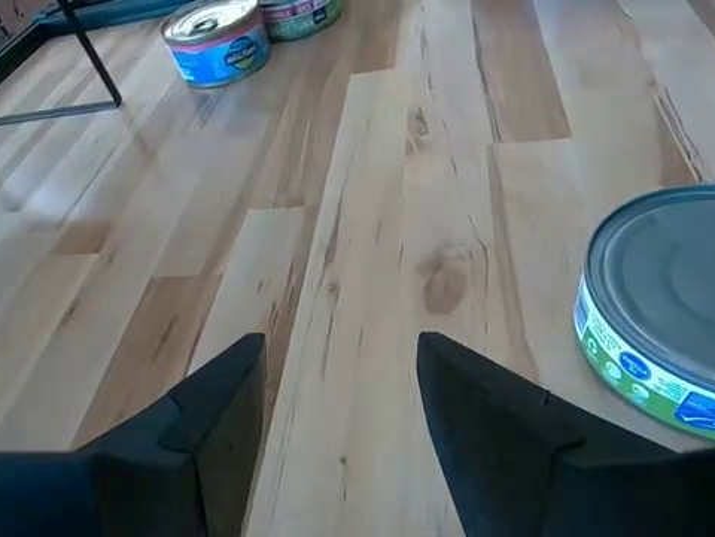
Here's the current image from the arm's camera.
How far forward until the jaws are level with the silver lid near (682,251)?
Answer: 0.056 m forward.
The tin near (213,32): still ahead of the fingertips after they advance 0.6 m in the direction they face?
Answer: no
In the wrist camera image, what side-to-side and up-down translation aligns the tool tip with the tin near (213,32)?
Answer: Roughly 0.080 m to the left and 0.103 m up.
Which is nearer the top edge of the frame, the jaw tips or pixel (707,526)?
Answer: The jaw tips are nearer the top of the frame than pixel (707,526).
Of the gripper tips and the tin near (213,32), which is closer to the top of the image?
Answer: The tin near (213,32) is nearer the top of the image than the gripper tips.
